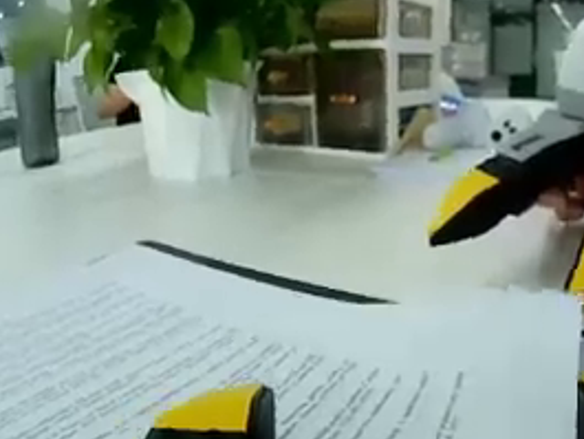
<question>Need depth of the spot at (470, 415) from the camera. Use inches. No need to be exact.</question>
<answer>About 6 inches.</answer>
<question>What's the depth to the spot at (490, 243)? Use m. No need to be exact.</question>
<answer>Around 0.29 meters.</answer>
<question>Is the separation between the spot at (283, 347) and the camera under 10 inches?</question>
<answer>yes</answer>
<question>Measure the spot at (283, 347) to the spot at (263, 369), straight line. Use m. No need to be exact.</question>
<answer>About 0.02 meters, straight-line.</answer>
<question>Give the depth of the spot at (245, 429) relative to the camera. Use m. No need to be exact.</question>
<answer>I'd estimate 0.10 meters.</answer>
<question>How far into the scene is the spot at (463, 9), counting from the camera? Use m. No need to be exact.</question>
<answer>Approximately 4.94 meters.</answer>
